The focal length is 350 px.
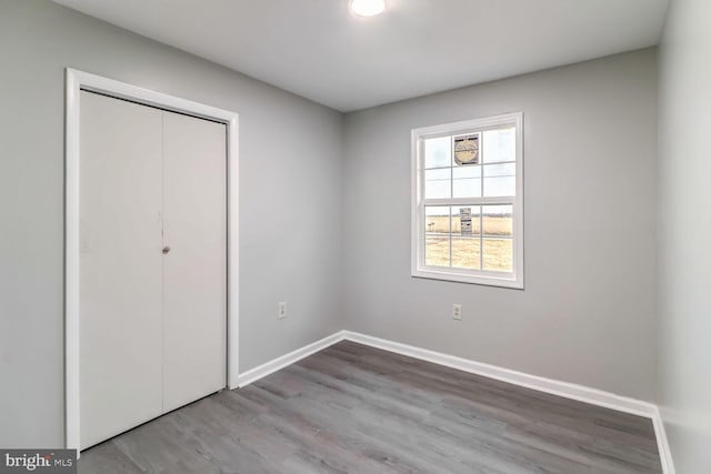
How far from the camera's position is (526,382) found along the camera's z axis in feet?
9.15

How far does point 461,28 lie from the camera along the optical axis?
2.10 m

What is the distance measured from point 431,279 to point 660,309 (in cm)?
161

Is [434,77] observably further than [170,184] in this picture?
Yes

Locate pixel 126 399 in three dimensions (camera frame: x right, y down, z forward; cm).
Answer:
(-141, 100, 217)

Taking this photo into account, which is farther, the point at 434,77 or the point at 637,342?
the point at 434,77

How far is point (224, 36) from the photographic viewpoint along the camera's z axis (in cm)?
219

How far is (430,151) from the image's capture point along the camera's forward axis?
3.34 meters

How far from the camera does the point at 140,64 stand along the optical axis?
2168 mm

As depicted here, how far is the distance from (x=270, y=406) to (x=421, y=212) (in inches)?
82.2

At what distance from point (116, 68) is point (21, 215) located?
974 mm

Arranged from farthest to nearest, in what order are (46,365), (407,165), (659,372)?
1. (407,165)
2. (659,372)
3. (46,365)

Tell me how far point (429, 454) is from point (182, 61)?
9.59 feet

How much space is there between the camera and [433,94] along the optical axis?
3.20 m

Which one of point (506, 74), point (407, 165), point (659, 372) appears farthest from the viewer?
point (407, 165)

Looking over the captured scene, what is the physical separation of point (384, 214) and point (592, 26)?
6.90ft

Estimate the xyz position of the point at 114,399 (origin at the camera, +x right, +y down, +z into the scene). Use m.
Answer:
(-1.45, 0.98, 2.11)

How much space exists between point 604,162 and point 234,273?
9.24ft

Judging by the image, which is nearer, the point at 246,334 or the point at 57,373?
the point at 57,373

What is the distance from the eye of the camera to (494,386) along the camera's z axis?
2775 millimetres

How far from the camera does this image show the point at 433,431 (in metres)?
2.20

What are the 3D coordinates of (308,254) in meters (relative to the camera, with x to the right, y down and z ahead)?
(-0.46, 0.17, 3.45)

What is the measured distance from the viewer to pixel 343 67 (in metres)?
2.64
